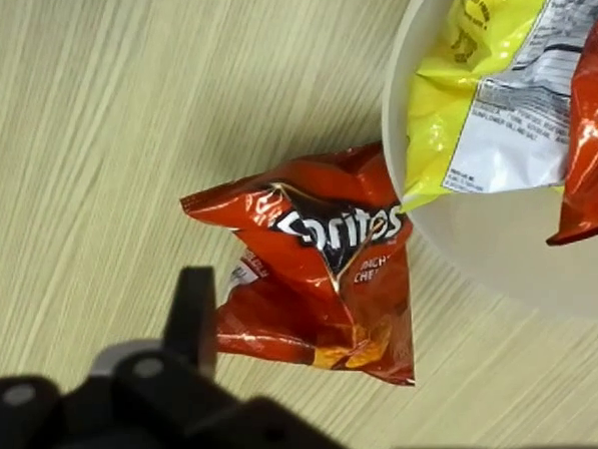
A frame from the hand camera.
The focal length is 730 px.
**How far into the scene is the yellow-and-white bag at (488, 57), counting from the camera?**
28.1cm

**Is the gap between the camera and the point at (104, 155) smaller than 20cm? (yes/no)**
no

**How far does the point at (15, 128) lie from the point of view of this shot?**
40.0cm

**Would you say the translucent white bowl at (509, 267) lies more than 16cm from where the camera is? (yes/no)**
yes

